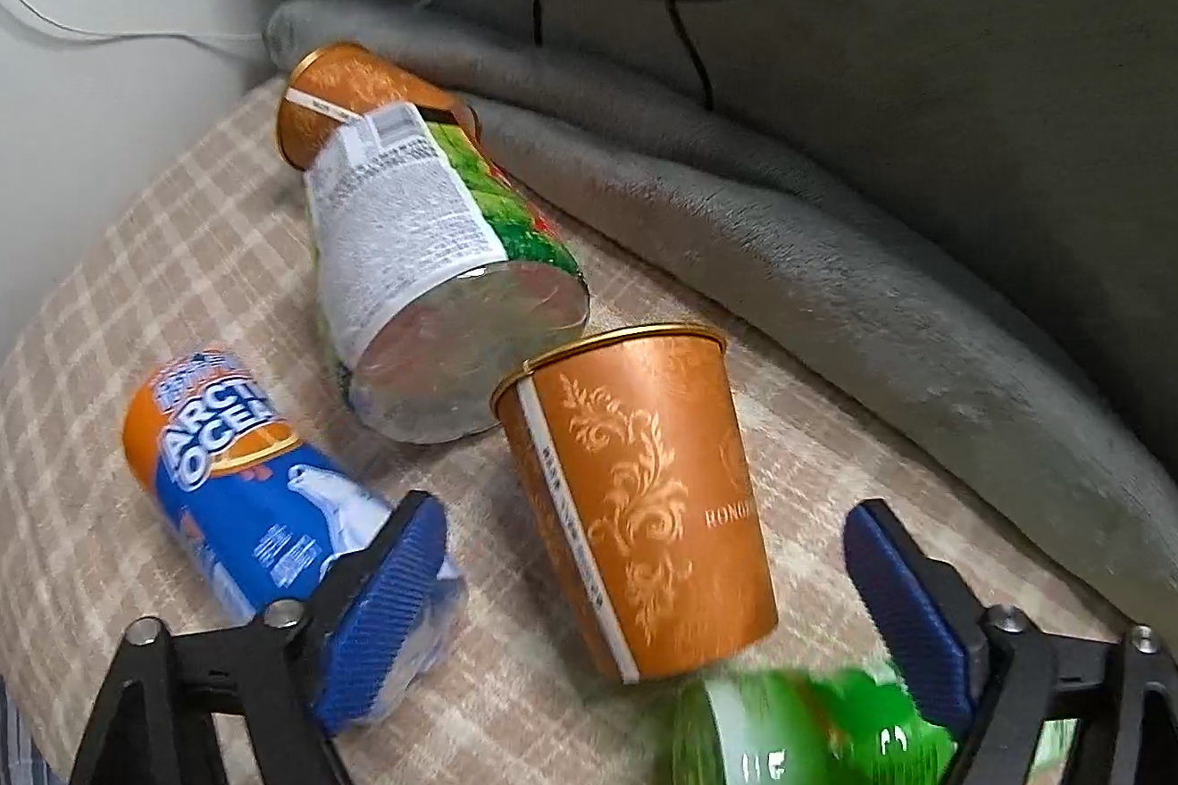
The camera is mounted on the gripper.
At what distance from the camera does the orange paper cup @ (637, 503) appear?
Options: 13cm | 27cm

13cm

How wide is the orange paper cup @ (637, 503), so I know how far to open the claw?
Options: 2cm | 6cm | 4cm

6cm

